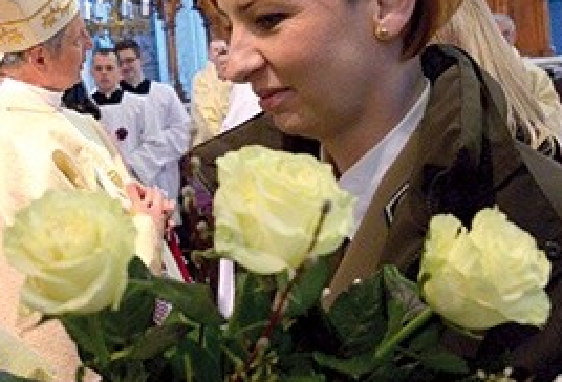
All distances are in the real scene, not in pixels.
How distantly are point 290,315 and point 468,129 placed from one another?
56cm

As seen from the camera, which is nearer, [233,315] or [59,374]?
[233,315]

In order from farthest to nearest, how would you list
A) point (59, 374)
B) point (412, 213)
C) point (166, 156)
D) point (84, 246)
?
point (166, 156)
point (59, 374)
point (412, 213)
point (84, 246)

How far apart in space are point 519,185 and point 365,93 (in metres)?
0.28

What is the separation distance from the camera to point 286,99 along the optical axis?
181 centimetres

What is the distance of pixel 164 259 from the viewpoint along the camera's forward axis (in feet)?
13.2

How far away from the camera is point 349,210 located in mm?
1054

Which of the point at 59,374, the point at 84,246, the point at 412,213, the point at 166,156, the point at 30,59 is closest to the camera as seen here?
the point at 84,246

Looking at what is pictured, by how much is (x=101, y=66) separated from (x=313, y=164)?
8.28m

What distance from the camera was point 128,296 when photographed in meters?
1.12

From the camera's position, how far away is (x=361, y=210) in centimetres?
184

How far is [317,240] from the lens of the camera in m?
1.03

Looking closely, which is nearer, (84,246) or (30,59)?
(84,246)

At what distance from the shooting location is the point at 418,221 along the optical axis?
5.35ft

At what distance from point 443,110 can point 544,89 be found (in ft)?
11.6

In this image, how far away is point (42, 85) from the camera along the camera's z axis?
456 cm

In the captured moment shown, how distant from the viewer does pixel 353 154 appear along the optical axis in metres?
1.89

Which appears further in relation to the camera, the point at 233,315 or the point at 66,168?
the point at 66,168

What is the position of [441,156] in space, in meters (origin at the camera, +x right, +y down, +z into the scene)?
(0.18, -0.04, 1.64)

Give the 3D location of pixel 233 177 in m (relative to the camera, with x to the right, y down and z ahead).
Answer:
(-0.03, -0.01, 1.06)

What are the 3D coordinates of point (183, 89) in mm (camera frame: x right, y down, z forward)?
(-951, -993, 14154)

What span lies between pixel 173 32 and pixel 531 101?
1099cm

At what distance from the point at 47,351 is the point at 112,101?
17.8ft
